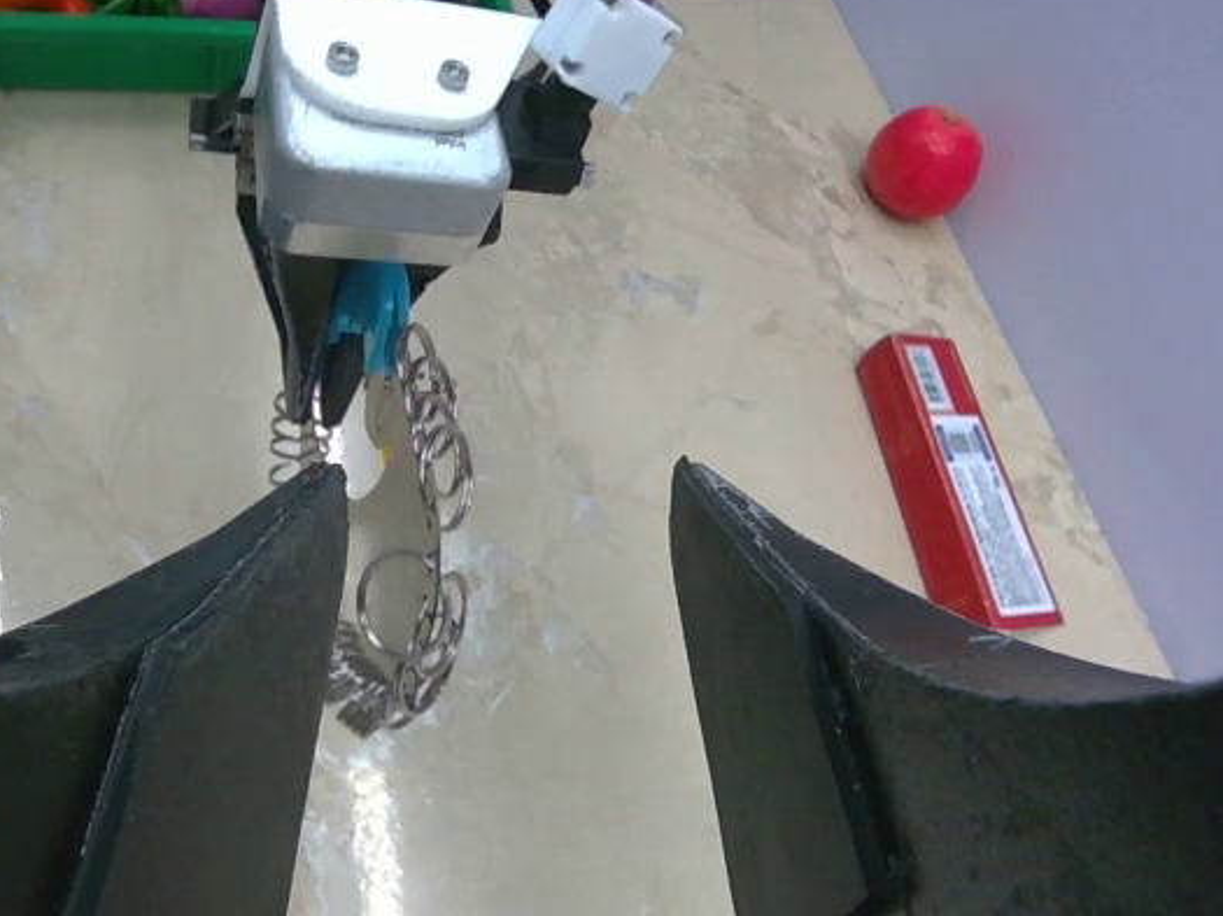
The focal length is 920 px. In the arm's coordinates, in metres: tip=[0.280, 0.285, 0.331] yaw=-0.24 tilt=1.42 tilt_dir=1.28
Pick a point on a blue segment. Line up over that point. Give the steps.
Blue segment: at (373, 299)
Where the gripper would land: (323, 759)
Gap right in the picture ≈ -0.019 m (as if seen from straight overhead; perspective puts the point's pixel right of the landing spot)
Gap up in the picture ≈ 0.074 m
Picture right, in the arm's axes = (cos(yaw), sin(yaw)) = (cos(-0.24), sin(-0.24)) = (0.971, -0.238)
Picture up, in the arm's axes = (-sin(yaw), cos(yaw)) = (0.238, 0.971)
Move = gap right × picture right + gap up × picture up = -0.019 × (0.971, -0.238) + 0.074 × (0.238, 0.971) = (-0.001, 0.076) m
New position = tip + move = (0.280, 0.285) + (-0.001, 0.076) = (0.279, 0.361) m
Distance to move = √((-0.001)² + 0.076²) = 0.076 m
Lined up before the move (within 0.02 m)? 0.076 ≥ 0.02, so no
